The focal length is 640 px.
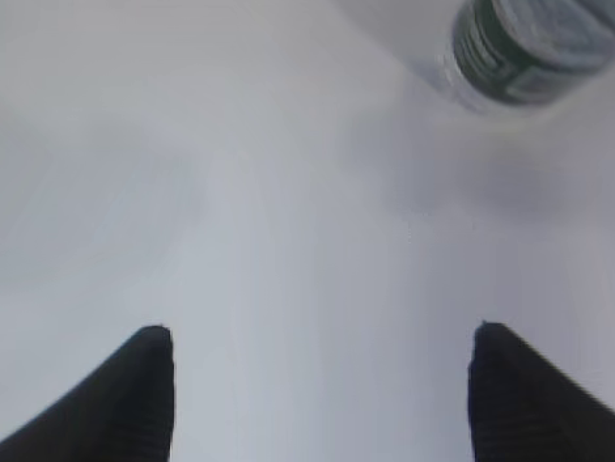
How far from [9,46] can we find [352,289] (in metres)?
0.19

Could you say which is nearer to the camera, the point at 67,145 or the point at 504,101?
the point at 504,101

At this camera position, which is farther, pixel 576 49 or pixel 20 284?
pixel 20 284

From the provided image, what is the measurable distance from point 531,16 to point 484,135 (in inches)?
3.79

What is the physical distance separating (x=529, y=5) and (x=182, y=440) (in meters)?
0.21

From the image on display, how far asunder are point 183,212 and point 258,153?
0.137 feet

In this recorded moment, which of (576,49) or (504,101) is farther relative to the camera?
(504,101)

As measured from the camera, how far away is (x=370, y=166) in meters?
0.28

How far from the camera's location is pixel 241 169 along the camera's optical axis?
28.3cm

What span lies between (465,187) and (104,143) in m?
0.16

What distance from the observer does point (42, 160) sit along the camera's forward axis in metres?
0.28

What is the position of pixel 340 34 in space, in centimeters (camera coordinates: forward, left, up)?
(28.8, -1.5, 8.9)

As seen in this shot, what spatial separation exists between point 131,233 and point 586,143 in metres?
0.20

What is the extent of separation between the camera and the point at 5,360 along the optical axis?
278 mm

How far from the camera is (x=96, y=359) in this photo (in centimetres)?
27.7

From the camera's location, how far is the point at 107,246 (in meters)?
0.28

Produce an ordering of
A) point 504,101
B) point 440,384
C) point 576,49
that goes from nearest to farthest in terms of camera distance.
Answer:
point 576,49, point 504,101, point 440,384

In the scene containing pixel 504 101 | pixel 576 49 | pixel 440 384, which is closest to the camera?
pixel 576 49

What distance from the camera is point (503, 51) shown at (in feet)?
0.71

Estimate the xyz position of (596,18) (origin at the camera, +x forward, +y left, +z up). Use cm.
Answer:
(17.6, -8.0, 5.9)

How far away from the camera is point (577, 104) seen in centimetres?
28.4

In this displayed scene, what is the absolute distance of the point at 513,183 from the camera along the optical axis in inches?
11.10

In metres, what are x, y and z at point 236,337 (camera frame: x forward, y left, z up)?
(0.278, 0.030, -0.045)
